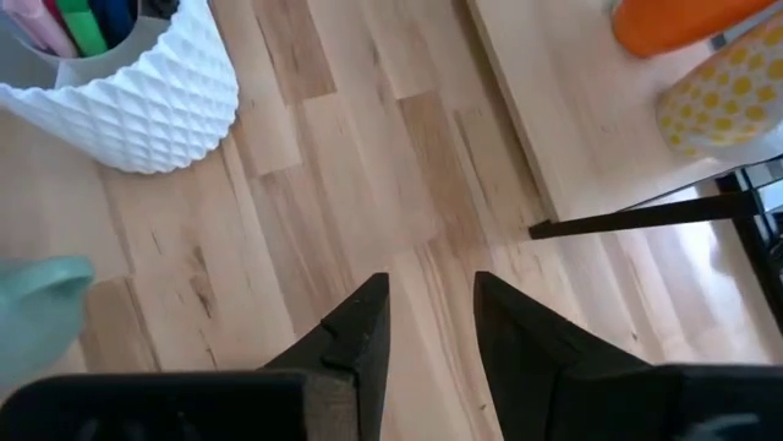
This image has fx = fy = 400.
Viewing this photo on a small screen that starts at the top and scrolls down, which of the yellow-dotted mug at pixel (722, 105) or the green mug at pixel (44, 286) comes into view last?
=> the green mug
To push the yellow-dotted mug at pixel (722, 105) away from the green mug at pixel (44, 286), which side of the yellow-dotted mug at pixel (722, 105) does my hand go on, left or right, from the camera's view?
=> left
If I stand where the camera is, which way do I move my hand to go from the yellow-dotted mug at pixel (722, 105) to the green mug at pixel (44, 286), right or left?
=> left
